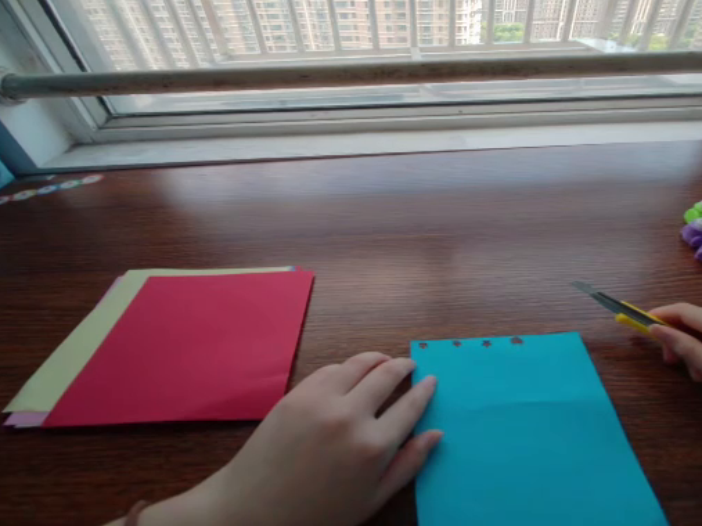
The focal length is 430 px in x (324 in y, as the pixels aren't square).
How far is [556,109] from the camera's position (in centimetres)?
65.0

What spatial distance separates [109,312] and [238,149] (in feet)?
1.162

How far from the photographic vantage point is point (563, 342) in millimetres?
327

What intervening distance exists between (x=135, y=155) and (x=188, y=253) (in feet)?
1.030

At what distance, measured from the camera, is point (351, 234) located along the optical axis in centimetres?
45.5

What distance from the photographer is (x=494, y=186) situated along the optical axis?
50.8cm

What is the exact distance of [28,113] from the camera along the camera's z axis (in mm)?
617

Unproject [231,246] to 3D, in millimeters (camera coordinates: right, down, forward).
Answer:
(-120, -25, 467)

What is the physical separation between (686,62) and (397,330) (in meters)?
0.573

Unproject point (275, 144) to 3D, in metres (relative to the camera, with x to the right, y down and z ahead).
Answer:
(-0.117, -0.231, 0.630)

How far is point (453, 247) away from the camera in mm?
418

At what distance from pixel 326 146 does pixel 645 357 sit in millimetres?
500

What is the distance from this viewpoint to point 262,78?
50.4cm

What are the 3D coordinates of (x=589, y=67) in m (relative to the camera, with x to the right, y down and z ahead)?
(0.304, -0.322, 0.460)

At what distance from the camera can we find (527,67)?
46.6cm

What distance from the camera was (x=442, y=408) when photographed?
1.013 feet

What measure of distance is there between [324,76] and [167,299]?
374mm
